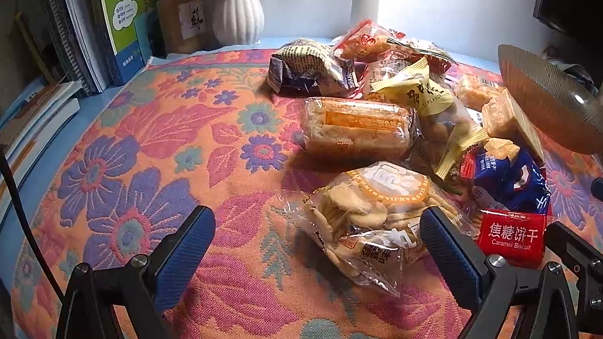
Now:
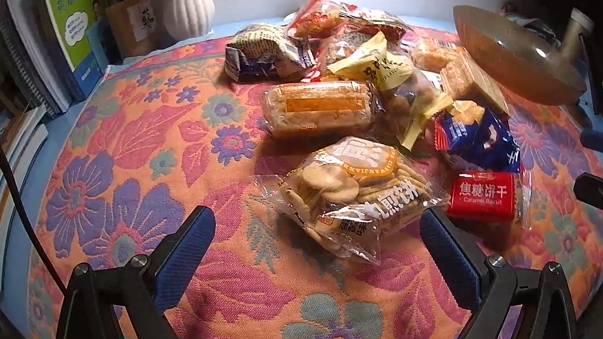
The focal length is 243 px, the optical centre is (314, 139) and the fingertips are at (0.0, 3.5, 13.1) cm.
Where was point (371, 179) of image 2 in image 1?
[401, 206]
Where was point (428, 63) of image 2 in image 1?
[470, 100]
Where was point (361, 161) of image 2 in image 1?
[392, 190]
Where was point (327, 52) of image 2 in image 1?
[372, 75]
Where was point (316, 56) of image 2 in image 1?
[360, 79]
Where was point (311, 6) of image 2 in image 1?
[360, 29]
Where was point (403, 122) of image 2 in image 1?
[440, 150]
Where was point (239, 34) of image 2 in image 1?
[286, 46]
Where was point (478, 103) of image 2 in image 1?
[515, 142]
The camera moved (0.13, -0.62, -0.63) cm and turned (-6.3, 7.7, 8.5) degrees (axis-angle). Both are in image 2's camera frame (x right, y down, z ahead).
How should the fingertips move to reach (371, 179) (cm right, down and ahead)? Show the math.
Match in image 1: (401, 206)
Lens distortion: too large to triangulate
Estimated depth: about 13.5 cm
Right of the camera: about 3.3 cm
Down from the camera: about 2.3 cm
Offset = (right, down, depth) - fingertips = (3.3, 2.3, 13.5) - (0.0, 3.5, 13.1) = (3.3, -1.2, 0.4) cm
Between the fingers? maybe
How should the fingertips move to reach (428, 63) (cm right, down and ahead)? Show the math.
Match in image 1: (470, 100)
Lens distortion: too large to triangulate
Estimated depth: about 26.8 cm
Right of the camera: about 14.3 cm
Down from the camera: about -9.5 cm
Offset = (right, down, depth) - fingertips = (14.3, -9.5, 26.8) - (0.0, 3.5, 13.1) = (14.3, -13.0, 13.7) cm
Between the fingers? no
